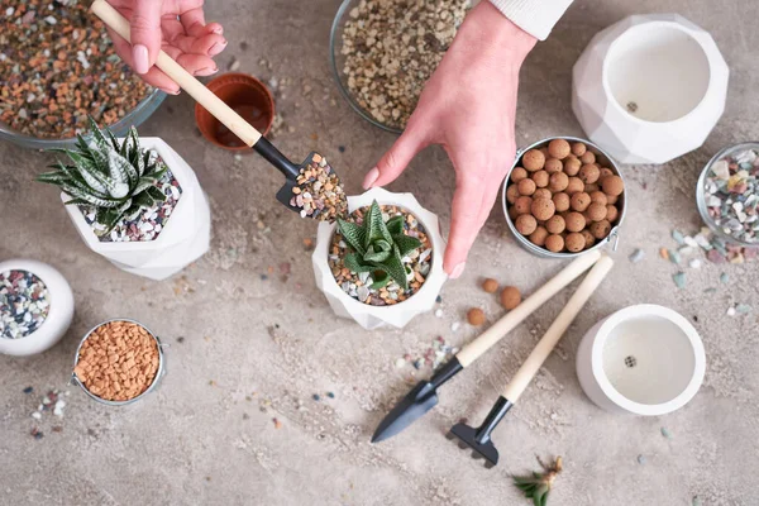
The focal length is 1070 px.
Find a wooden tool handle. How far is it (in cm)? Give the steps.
Position in the image: (525, 309)
Edge pixels: (459, 362), (598, 252)
Apparent span = sqrt((598 - 459)**2 + (362 - 252)**2) = 177 px
Physical span ~ 14.3 cm
Depth = focal length * physical span / apparent span = 1070 * 14.3 / 177 = 86.4 cm
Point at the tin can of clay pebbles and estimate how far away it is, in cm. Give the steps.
Position in the image: (563, 197)
Edge pixels: (504, 182), (625, 213)
Apparent span = sqrt((625 - 504)**2 + (213 - 182)**2) = 125 px
Physical span ~ 9.8 cm
Depth = focal length * physical span / apparent span = 1070 * 9.8 / 125 = 83.9 cm
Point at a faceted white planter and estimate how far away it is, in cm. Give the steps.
Position in the image: (649, 87)
Edge pixels: (580, 123), (720, 53)
Apparent span = sqrt((720 - 580)**2 + (123 - 53)**2) = 157 px
Physical span ~ 12.4 cm
Depth = focal length * physical span / apparent span = 1070 * 12.4 / 157 = 84.5 cm
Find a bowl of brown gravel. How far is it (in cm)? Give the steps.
Position in the image: (119, 362)
Edge pixels: (74, 381), (160, 344)
Apparent span = sqrt((160 - 74)**2 + (381 - 344)**2) = 94 px
Physical span ~ 7.2 cm
Depth = focal length * physical span / apparent span = 1070 * 7.2 / 94 = 82.0 cm
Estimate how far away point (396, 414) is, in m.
0.850
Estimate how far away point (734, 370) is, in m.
0.878
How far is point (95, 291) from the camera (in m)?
0.876
